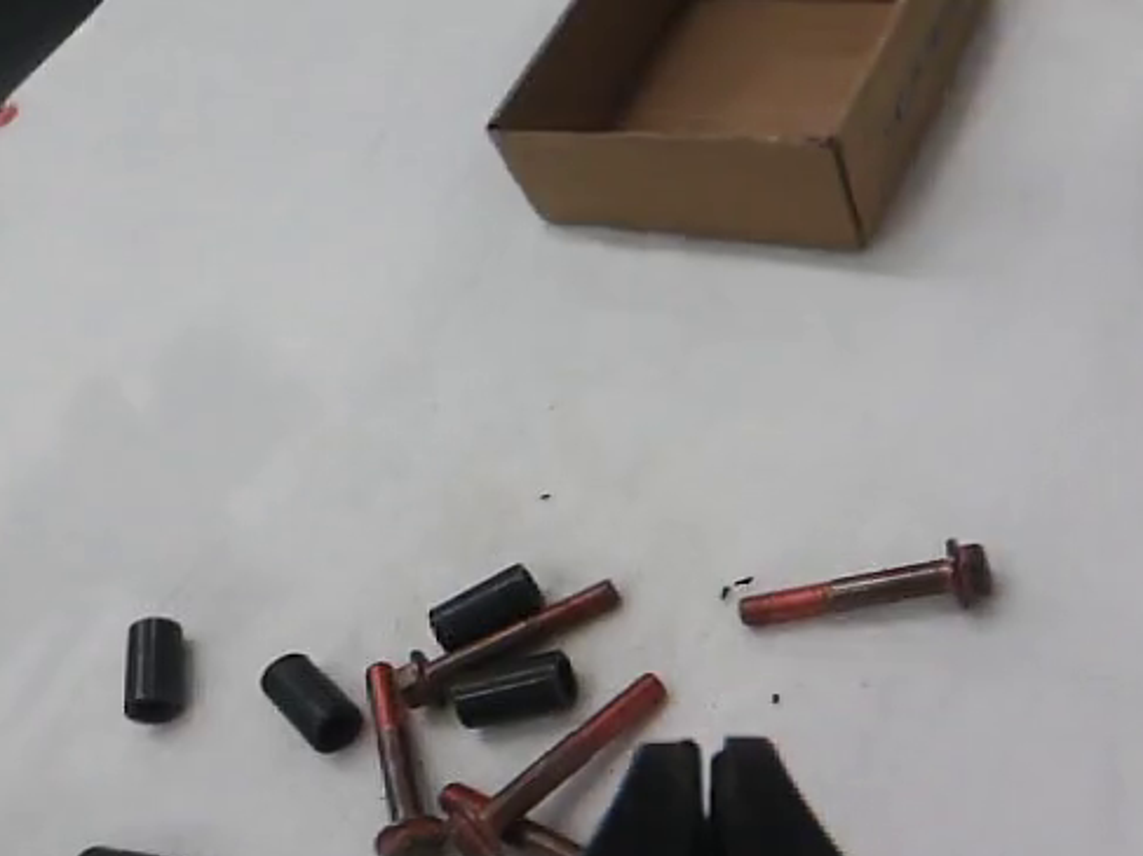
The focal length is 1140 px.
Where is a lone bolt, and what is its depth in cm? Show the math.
Location: (864, 585)
Opposite edges: (750, 594), (988, 570)
Apparent span = sqrt((988 - 750)^2 + (594 - 570)^2) = 239 px
Physical span ≈ 7.0 cm
Distance from the camera = focal length * physical span / apparent span = 1140 * 7.0 / 239 = 33.4 cm
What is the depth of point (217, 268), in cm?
54.0
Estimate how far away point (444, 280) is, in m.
0.49
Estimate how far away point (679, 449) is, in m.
0.40
